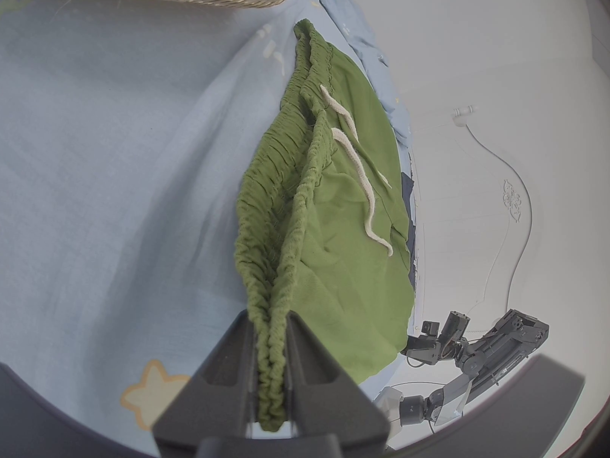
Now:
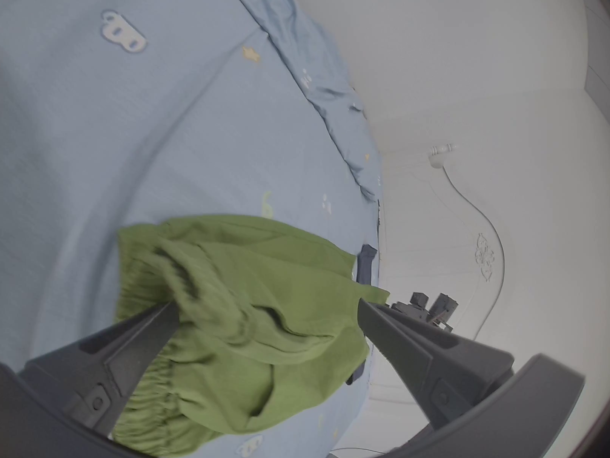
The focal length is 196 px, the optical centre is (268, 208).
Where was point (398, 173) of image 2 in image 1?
[425, 133]
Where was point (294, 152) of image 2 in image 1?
hidden
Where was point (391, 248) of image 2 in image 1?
[425, 197]
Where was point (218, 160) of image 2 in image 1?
hidden
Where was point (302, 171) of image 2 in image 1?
hidden
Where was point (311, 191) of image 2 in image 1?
hidden
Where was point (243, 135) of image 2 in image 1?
[323, 36]
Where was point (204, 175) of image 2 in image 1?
hidden
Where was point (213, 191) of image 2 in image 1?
hidden
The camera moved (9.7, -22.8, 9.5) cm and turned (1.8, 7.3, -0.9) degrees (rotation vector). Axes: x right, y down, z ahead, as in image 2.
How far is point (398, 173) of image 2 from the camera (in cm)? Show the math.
In image 1: (425, 133)
Lens distortion: too large to triangulate
Estimated depth ≈ 108.9 cm
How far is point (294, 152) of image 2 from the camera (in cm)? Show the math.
In image 1: hidden, so can't triangulate
Estimated depth ≈ 30.7 cm
